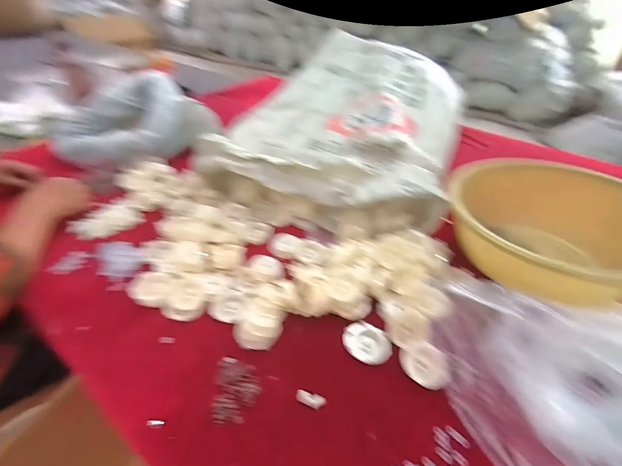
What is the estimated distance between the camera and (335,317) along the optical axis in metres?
0.49

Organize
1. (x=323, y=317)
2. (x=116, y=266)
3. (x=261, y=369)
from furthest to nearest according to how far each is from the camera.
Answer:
(x=116, y=266), (x=323, y=317), (x=261, y=369)

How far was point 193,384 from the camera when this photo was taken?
0.42 metres

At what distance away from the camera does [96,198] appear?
2.351 ft

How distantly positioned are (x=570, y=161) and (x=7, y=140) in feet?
6.32

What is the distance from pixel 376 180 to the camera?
0.60 meters

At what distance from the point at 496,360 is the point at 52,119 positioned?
1.33 m

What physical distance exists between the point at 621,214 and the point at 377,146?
46.7 centimetres

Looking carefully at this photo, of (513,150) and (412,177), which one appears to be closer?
(412,177)

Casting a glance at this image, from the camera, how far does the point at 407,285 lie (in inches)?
20.13

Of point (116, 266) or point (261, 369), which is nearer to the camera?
point (261, 369)

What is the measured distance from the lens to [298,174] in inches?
24.56

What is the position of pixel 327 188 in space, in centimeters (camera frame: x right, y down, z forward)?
(3.3, -8.8, 61.4)

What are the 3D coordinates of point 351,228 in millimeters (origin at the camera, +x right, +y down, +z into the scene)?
(81, -8, 609)

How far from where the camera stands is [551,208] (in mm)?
730

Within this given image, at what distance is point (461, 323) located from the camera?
442 millimetres

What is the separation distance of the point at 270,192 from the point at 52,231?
428mm

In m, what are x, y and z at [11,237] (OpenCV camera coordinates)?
(-0.488, 0.008, 0.503)

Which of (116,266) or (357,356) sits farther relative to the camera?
(116,266)

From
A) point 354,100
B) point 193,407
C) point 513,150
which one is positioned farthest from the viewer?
point 513,150

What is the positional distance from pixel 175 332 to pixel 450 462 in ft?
1.34

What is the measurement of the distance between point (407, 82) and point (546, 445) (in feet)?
2.56

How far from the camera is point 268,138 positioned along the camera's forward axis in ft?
2.48
